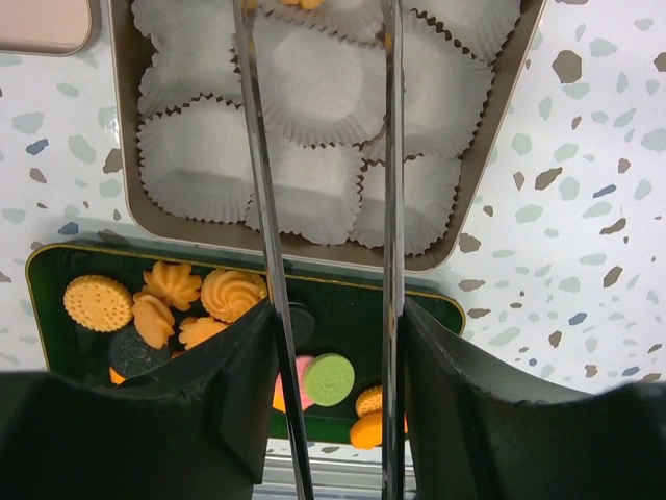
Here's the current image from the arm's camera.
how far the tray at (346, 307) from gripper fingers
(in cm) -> 17.7cm
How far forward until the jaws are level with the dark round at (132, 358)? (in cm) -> 5.5cm
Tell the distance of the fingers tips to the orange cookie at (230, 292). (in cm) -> 15.1cm
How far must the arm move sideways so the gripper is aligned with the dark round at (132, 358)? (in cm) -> left 15.7cm
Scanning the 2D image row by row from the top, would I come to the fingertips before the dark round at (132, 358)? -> yes
